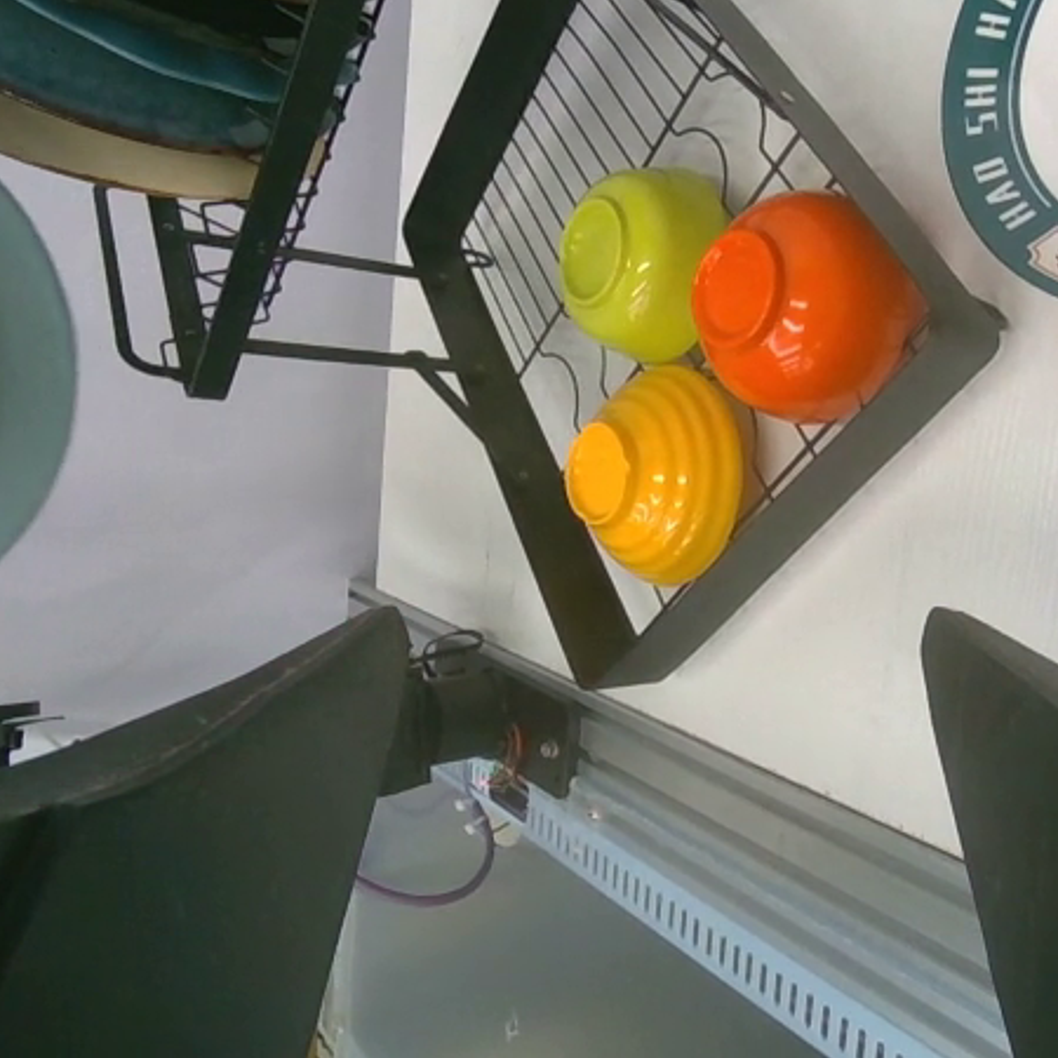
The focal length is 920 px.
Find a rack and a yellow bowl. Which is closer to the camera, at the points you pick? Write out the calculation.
Rack: at (619, 62), depth ≈ 57.6 cm
Yellow bowl: at (654, 466), depth ≈ 47.8 cm
Comparison: 47.8 < 57.6
Closer: yellow bowl
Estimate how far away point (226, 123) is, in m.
0.372
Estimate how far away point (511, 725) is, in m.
0.679
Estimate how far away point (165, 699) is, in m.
0.851
